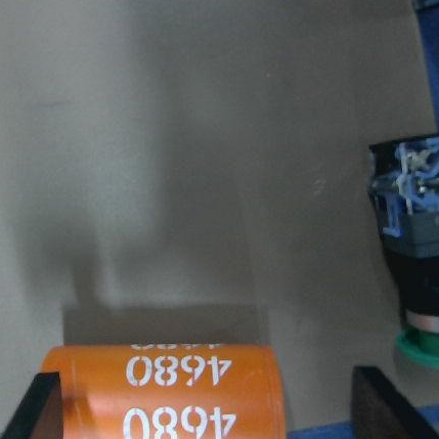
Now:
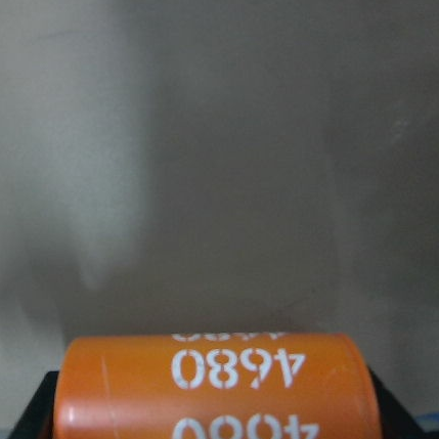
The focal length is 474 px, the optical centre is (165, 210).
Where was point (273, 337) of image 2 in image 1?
[211, 347]
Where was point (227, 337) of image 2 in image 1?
[175, 346]
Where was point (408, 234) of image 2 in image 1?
[327, 269]
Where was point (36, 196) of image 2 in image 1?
[32, 229]
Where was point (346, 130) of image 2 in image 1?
[277, 185]
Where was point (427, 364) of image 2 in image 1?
[344, 376]
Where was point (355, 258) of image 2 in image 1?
[286, 287]
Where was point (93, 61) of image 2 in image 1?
[83, 125]
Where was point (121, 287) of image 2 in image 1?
[97, 305]
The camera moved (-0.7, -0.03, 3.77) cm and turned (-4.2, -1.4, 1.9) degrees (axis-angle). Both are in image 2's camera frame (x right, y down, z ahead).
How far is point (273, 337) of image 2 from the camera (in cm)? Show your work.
In image 1: (211, 347)
Lens distortion: small
With the camera's turn undone = (211, 347) rotated by (4.2, 1.4, -1.9) degrees = (226, 309)
Parallax in x = 226 - 273 = -47 px
Pixels from centre = 226 - 165 = 61 px
Depth = (focal length * move right - pixels from centre * move ahead) / parallax = (474 * (-0.7) - 61 * 3.77) / (-47) = (-331.8 - 229.97) / (-47) = -561.77 / (-47) = 12.0 cm
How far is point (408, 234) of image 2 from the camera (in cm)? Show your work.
In image 1: (327, 269)
Lens distortion: small
With the camera's turn undone = (327, 269) rotated by (4.2, 1.4, -1.9) degrees = (340, 229)
Parallax in x = 340 - 408 = -68 px
Pixels from centre = 340 - 165 = 175 px
Depth = (focal length * move right - pixels from centre * move ahead) / parallax = (474 * (-0.7) - 175 * 3.77) / (-68) = (-331.8 - 659.75) / (-68) = -991.55 / (-68) = 14.6 cm
